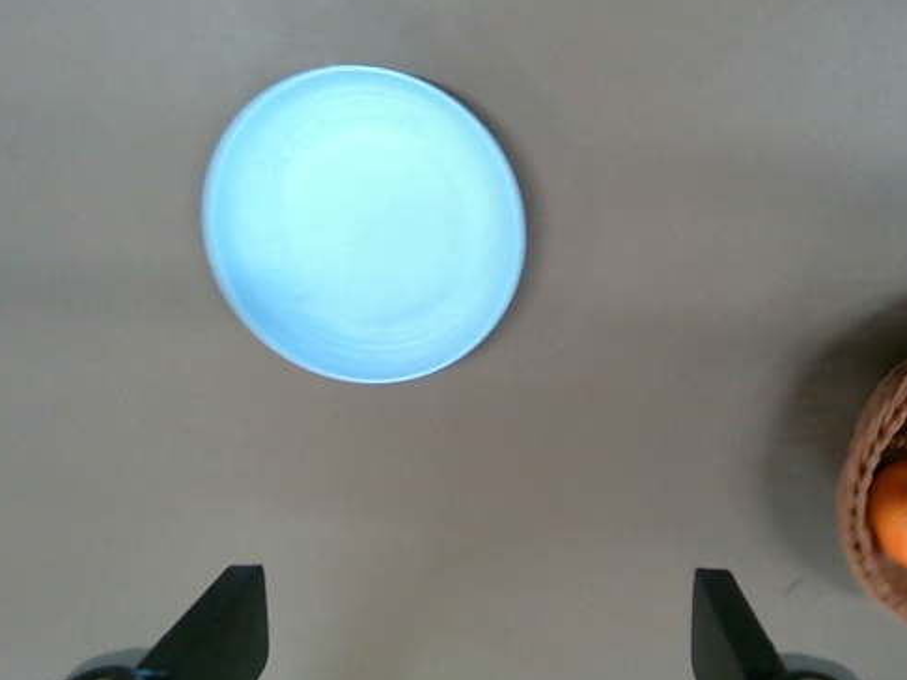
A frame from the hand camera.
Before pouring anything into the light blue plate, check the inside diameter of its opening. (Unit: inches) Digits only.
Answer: 7
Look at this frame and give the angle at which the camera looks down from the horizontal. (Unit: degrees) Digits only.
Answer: 70
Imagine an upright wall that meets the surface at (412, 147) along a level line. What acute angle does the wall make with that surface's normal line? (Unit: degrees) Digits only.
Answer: 4
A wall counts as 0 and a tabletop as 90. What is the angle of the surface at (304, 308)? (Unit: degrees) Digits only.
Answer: 73
